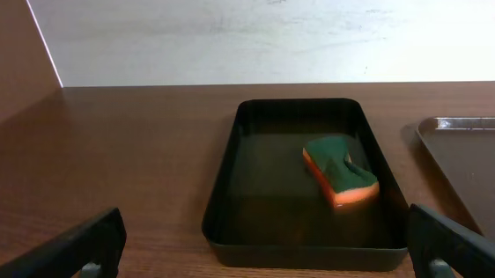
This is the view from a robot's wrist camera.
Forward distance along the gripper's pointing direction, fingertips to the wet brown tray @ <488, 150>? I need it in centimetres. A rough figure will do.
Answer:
approximately 26 cm
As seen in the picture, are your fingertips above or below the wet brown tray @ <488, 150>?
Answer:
below
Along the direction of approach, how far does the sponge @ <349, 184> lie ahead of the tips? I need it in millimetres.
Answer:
approximately 174 mm
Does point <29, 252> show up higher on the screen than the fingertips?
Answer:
nope
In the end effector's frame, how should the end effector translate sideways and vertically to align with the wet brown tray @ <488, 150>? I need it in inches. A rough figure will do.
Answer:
12 in to the right, 5 in down
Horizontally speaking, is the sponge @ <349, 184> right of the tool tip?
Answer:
yep
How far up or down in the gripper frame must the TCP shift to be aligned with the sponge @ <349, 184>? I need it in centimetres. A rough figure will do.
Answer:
12 cm down
